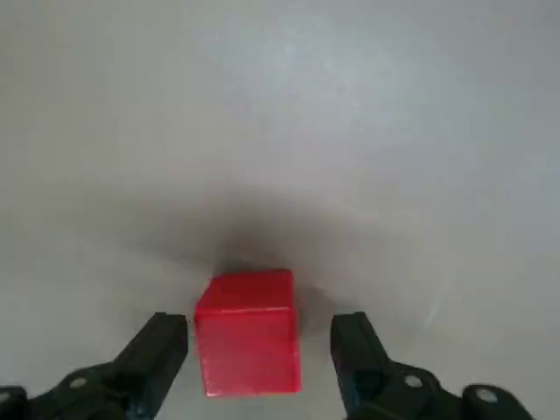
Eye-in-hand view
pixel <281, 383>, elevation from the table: 5 cm
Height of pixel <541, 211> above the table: 0 cm
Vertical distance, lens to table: 20 cm
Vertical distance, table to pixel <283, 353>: 5 cm
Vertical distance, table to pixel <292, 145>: 0 cm
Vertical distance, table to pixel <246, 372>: 5 cm
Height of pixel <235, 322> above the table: 5 cm
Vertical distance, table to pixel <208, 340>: 5 cm
